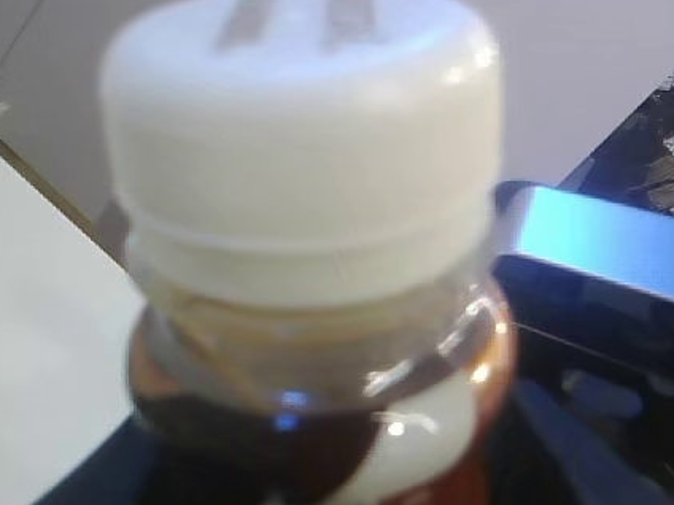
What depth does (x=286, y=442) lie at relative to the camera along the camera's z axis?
0.079 meters

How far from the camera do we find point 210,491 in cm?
8.3

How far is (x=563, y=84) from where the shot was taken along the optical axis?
1.277 metres

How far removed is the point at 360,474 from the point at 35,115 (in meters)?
1.849

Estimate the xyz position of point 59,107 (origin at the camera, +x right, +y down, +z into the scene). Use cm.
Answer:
(-62.0, -32.6, 174.7)

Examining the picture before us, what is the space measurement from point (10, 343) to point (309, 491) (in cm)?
54.5

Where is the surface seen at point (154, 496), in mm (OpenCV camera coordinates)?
(-21, 28, 91)

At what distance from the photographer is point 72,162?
180.6 centimetres

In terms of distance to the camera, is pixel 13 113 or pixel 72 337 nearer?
pixel 72 337

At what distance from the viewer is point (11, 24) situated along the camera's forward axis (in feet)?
5.476

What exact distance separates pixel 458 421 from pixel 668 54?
4.321ft

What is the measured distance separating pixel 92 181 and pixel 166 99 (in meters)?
1.839

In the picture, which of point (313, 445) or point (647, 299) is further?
point (647, 299)

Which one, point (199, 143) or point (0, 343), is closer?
point (199, 143)

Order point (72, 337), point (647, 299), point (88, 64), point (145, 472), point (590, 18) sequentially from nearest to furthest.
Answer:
point (145, 472) → point (647, 299) → point (72, 337) → point (590, 18) → point (88, 64)

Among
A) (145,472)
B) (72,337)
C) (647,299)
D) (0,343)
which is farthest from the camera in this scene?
(72,337)

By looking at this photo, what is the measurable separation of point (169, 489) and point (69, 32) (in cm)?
174.9

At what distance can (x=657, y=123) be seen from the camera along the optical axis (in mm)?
2099

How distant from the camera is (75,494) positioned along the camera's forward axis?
0.086 metres

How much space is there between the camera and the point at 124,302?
0.689 m

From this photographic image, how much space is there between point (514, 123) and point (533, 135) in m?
0.040

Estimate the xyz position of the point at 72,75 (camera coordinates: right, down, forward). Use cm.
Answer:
(-58.0, -38.9, 171.1)

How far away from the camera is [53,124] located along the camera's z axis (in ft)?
5.807
